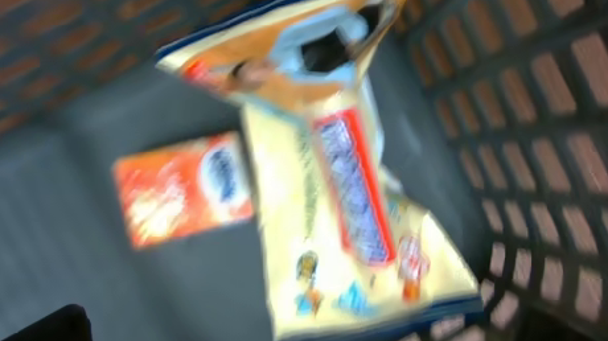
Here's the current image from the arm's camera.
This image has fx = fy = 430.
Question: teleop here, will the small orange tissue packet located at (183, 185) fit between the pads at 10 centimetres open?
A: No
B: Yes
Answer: B

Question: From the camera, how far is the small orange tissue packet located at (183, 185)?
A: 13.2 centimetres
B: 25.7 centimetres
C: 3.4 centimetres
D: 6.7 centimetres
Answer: B

